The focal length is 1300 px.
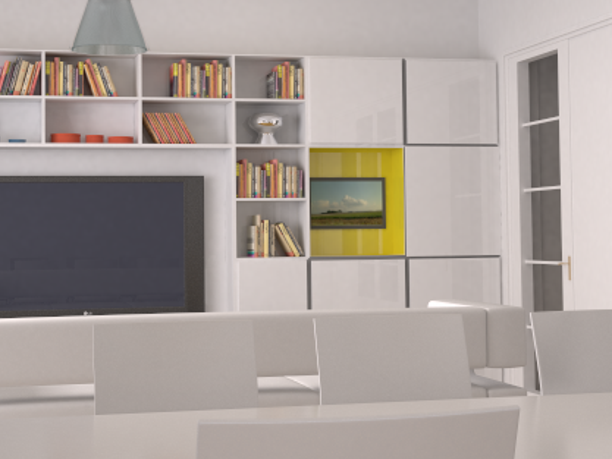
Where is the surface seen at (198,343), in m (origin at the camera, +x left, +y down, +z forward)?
(0.32, 0.34, 3.86)

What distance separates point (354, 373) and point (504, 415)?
2.04m

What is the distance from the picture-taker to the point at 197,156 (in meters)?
9.51

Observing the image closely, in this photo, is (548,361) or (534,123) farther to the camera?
(534,123)

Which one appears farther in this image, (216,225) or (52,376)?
(216,225)

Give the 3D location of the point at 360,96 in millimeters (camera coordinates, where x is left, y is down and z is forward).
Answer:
(-398, -979, 9496)

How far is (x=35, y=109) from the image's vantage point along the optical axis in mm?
9240

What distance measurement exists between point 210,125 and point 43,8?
1473 mm

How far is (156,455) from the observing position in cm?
274

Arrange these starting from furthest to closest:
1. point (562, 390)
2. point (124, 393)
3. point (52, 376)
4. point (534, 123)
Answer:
point (534, 123), point (52, 376), point (562, 390), point (124, 393)

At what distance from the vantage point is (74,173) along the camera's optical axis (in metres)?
9.30

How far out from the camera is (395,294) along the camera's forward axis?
9552mm

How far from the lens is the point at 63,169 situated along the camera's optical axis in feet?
30.5

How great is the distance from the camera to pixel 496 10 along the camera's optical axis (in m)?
9.76

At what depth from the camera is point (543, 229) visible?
31.7 feet

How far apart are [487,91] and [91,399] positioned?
5.25 m

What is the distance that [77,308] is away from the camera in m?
9.23

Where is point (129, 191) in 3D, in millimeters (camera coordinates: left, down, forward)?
(1261, -275, 9317)

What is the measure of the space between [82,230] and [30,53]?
1302 millimetres

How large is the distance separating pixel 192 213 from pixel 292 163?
853 mm

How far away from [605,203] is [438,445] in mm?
6475

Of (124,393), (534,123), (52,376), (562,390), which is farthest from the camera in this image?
(534,123)

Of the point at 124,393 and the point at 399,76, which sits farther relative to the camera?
the point at 399,76
